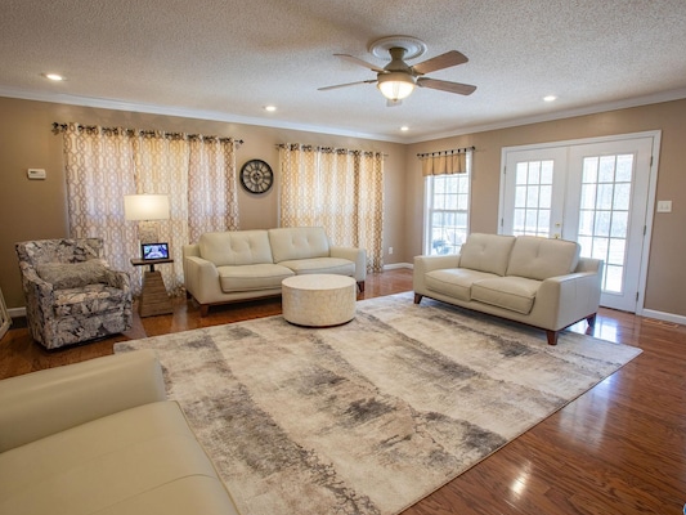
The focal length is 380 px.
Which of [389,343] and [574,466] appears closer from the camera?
[574,466]

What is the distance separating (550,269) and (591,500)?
2.59 m

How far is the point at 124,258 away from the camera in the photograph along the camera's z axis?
4.71 meters

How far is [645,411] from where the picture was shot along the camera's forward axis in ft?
7.63

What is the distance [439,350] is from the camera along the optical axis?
322 centimetres

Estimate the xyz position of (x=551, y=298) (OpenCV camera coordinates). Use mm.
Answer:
(1836, 356, 3298)

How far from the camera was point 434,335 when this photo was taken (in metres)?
3.58

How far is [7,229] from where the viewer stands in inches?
163

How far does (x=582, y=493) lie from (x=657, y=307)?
348cm

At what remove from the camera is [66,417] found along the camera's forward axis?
140 centimetres

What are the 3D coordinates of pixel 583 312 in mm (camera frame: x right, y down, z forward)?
(2341, 531, 3639)

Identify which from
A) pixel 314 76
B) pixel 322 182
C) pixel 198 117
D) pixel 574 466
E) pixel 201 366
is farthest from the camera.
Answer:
pixel 322 182

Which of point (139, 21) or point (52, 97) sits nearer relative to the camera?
point (139, 21)

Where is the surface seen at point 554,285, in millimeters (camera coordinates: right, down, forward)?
(1848, 242, 3277)

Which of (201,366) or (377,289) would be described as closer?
(201,366)

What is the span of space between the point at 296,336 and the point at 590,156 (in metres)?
4.11

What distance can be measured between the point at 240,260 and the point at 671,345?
457 centimetres

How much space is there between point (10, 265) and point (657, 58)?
647cm

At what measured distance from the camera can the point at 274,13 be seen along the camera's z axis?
2.35m

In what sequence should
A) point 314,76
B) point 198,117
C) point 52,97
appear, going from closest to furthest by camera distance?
point 314,76
point 52,97
point 198,117

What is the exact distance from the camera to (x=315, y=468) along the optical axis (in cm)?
183

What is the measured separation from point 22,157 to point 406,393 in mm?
4632

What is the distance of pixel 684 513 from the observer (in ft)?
5.17
